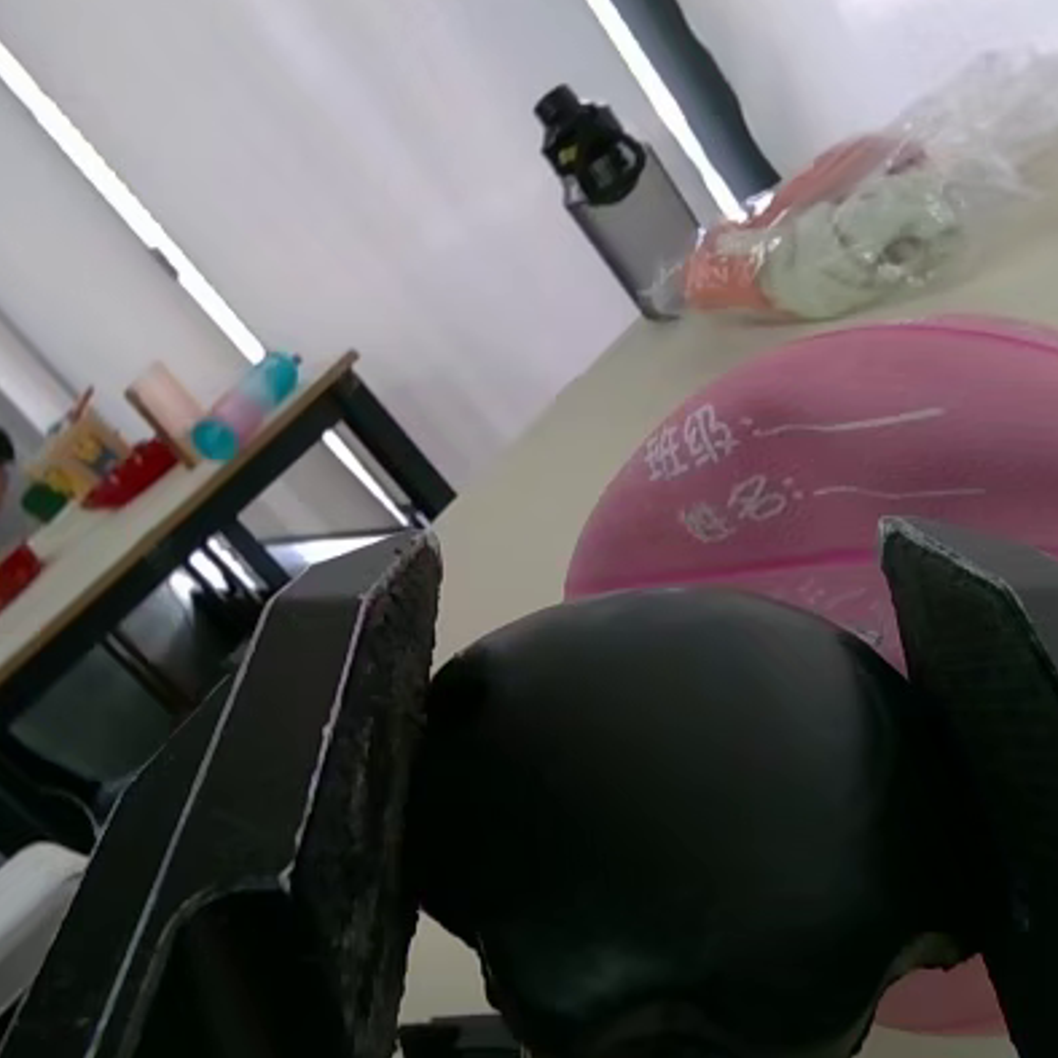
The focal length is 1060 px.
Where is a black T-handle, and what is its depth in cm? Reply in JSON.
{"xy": [680, 841], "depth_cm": 6.8}
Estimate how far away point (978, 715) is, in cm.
7.6
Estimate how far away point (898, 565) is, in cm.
9.1
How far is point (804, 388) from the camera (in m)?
0.25
